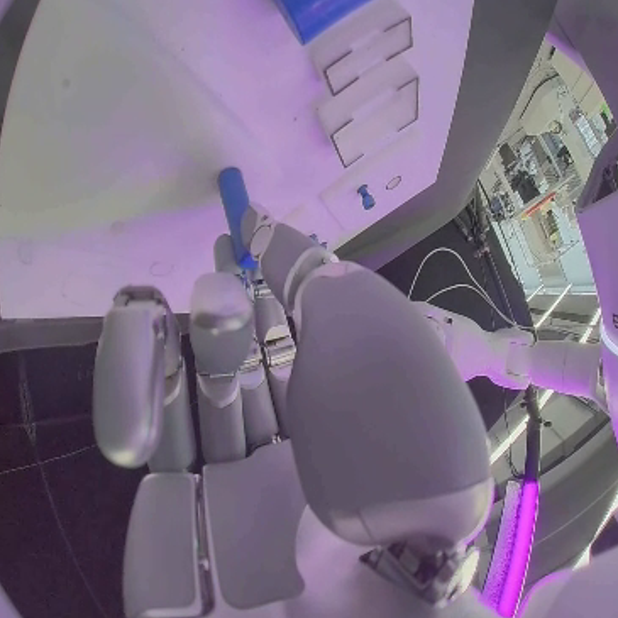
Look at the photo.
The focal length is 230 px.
- Give me the depth of the point at (410, 253).
- Roughly 0.721 m.
- If I'm looking through this camera, how far away is the point at (314, 126)?
- Roughly 0.138 m.
- Order the point at (488, 114) and the point at (178, 158) by distance to the camera: which is closest?
- The point at (178, 158).
- What distance is the point at (314, 190) from the camera at?
- Roughly 0.202 m.
- Tell me the distance from the camera to the point at (327, 198).
- Roughly 0.224 m.
- camera to the point at (161, 77) distance pls
- Roughly 0.069 m.
- If you measured straight from the point at (314, 126) to the point at (410, 253) with a ruler, what would you get?
- Roughly 0.678 m.
